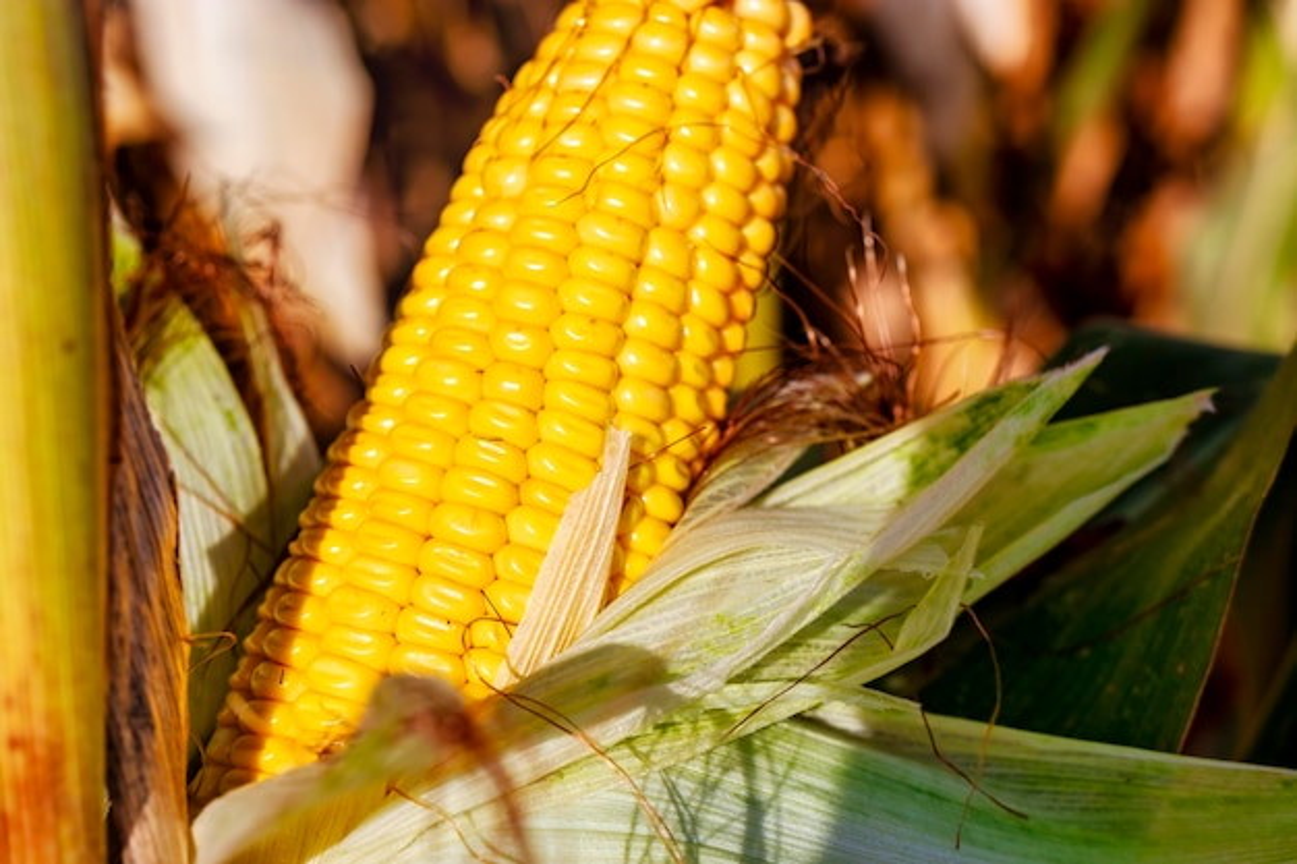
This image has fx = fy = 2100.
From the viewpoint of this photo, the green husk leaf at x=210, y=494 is 32 cm away.
